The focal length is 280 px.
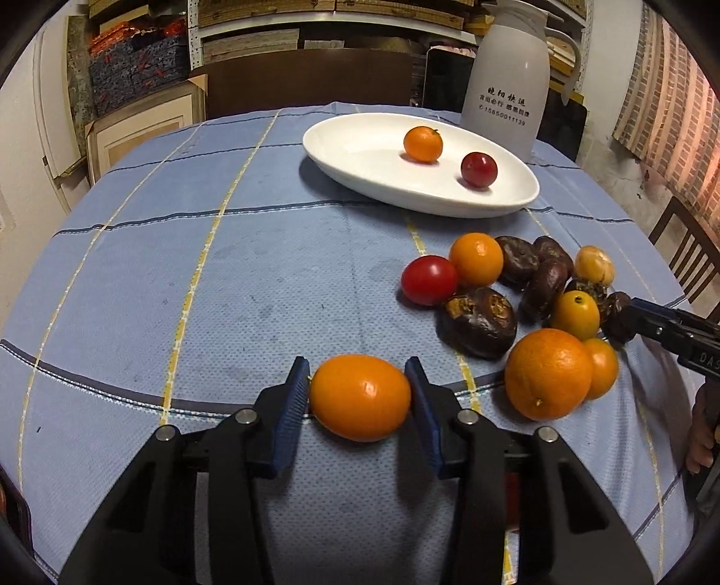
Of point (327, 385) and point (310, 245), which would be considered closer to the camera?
point (327, 385)

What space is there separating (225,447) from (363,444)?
0.07m

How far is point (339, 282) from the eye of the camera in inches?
6.68

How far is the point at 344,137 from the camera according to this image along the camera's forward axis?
30.1 cm

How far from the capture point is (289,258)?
0.594 feet

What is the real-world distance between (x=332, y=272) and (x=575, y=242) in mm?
264

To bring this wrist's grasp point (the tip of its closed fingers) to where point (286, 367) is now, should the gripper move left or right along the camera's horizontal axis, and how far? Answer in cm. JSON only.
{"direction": "left", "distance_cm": 3.4}

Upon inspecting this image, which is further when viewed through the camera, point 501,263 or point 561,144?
point 561,144

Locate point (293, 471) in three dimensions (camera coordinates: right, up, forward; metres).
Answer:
(-0.027, -0.076, 0.100)

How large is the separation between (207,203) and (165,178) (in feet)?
0.41

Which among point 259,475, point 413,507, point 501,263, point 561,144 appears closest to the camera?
point 259,475

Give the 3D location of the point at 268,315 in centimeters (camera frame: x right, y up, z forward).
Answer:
(-5.0, -1.1, 15.2)

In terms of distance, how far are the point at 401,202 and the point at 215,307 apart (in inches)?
5.80

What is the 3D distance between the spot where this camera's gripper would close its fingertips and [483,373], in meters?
0.07

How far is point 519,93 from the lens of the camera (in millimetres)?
277

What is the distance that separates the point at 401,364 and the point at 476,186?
21.5 centimetres

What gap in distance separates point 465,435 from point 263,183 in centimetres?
26.7

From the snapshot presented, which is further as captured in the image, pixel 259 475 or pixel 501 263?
pixel 501 263

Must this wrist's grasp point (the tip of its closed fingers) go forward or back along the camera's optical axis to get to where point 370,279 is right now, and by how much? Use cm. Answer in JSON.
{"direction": "forward", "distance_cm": 4.2}

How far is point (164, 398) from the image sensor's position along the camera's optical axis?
0.11 metres

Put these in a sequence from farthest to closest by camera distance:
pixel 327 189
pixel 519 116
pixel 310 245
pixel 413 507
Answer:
1. pixel 519 116
2. pixel 327 189
3. pixel 310 245
4. pixel 413 507

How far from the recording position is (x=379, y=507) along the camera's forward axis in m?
0.09

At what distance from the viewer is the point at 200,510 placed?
0.264 feet

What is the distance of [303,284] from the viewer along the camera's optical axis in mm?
168

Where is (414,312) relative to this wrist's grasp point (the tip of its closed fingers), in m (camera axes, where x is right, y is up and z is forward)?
(0.034, 0.025, 0.028)

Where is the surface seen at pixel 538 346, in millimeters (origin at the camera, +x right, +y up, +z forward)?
(83, -23, 105)

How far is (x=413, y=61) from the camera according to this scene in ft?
2.67
